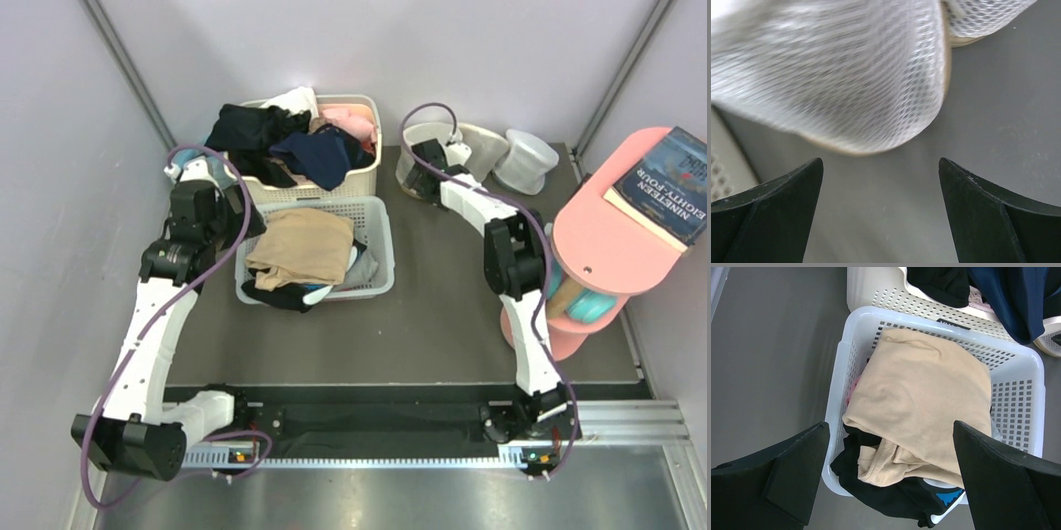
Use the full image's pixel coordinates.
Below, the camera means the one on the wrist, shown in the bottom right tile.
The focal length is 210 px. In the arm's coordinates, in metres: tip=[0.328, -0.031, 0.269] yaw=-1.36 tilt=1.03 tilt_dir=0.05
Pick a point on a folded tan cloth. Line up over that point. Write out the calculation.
Folded tan cloth: pixel (924, 393)
Going straight down, the gripper lands at: (865, 427)
Gap right in the image ~ 0.091 m
Gap up in the image ~ 0.050 m
Image right, in the arm's axes = (cos(yaw), sin(yaw)) = (cos(-1.36), sin(-1.36)) = (0.209, -0.978)
Image up, in the arm's axes = (-sin(yaw), cos(yaw)) = (0.978, 0.209)
Move = gap right * image right + gap up * image up = 0.091 * (0.209, -0.978) + 0.050 * (0.978, 0.209) = (0.068, -0.079) m
New position = tip + move = (0.328, -0.031) + (0.068, -0.079) = (0.396, -0.110) m
Length of the move = sqrt(0.068**2 + (-0.079)**2) = 0.104 m
Lined up before the move (within 0.02 m)? 0.104 >= 0.02, so no
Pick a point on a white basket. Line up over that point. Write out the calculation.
White basket: pixel (1033, 410)
Going straight down, the gripper lands at: (865, 427)
Gap right in the image ~ 0.295 m
Gap up in the image ~ 0.028 m
Image right, in the arm's axes = (cos(yaw), sin(yaw)) = (cos(-1.36), sin(-1.36)) = (0.209, -0.978)
Image up, in the arm's axes = (-sin(yaw), cos(yaw)) = (0.978, 0.209)
Move = gap right * image right + gap up * image up = 0.295 * (0.209, -0.978) + 0.028 * (0.978, 0.209) = (0.089, -0.283) m
New position = tip + move = (0.328, -0.031) + (0.089, -0.283) = (0.417, -0.314) m
Length of the move = sqrt(0.089**2 + (-0.283)**2) = 0.297 m
Lined up before the move (within 0.02 m)? 0.297 >= 0.02, so no
